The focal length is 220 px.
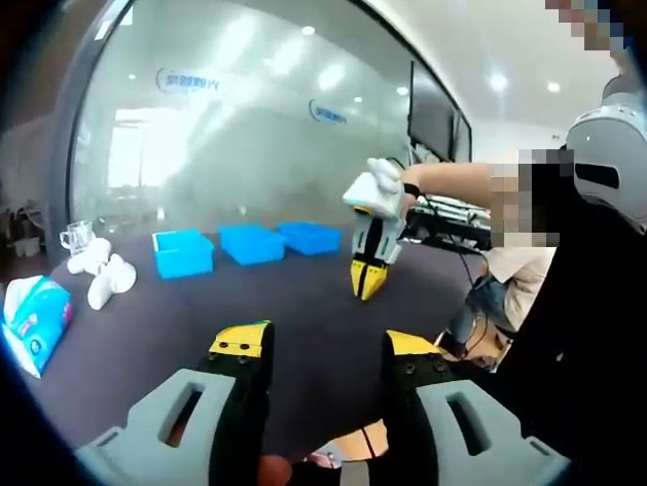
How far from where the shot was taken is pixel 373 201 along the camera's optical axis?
27.2cm

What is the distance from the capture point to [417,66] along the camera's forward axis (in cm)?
65.2

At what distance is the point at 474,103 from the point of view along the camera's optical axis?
206.0 centimetres

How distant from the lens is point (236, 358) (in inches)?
2.75

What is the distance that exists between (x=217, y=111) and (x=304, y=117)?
1.259ft

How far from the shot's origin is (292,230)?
669 mm

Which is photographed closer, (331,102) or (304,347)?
(304,347)

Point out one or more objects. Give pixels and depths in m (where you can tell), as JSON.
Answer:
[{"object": "dark table", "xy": [302, 304], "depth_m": 0.316}, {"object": "frosted glass wall", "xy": [250, 118]}, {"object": "clear cup", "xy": [77, 237]}]

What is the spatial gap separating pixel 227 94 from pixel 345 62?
687 millimetres

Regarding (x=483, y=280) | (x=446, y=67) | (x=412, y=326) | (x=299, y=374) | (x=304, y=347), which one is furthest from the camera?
(x=446, y=67)

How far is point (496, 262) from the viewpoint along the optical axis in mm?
701

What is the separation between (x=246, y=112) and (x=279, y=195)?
1.163 feet

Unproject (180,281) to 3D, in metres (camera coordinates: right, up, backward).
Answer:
(-0.253, -0.071, -0.323)

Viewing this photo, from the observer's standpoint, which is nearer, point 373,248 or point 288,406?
point 288,406

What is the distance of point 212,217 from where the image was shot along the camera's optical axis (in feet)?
2.266

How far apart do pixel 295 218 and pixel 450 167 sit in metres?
0.713

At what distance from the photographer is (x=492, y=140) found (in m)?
2.509

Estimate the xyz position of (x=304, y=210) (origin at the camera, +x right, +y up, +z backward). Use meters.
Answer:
(-0.082, 0.143, -0.956)
